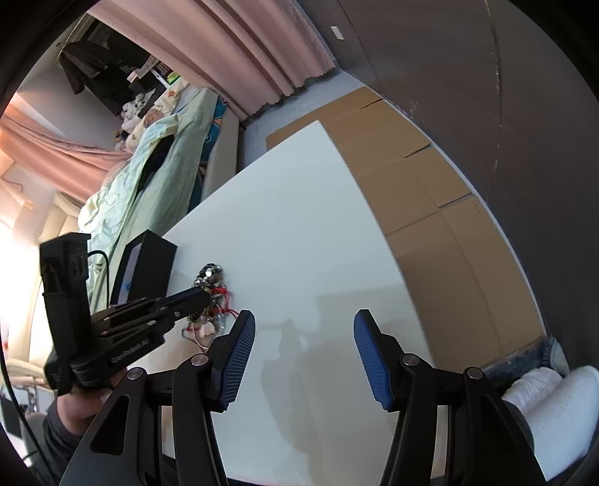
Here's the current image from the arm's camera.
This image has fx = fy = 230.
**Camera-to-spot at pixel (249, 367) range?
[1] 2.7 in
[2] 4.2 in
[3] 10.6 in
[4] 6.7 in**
4

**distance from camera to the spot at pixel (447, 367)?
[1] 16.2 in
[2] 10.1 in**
1

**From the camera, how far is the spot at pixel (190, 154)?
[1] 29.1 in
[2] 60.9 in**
1

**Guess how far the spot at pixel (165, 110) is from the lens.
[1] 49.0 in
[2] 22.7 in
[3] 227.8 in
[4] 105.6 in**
1

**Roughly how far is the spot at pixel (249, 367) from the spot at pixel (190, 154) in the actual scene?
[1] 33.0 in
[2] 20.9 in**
1

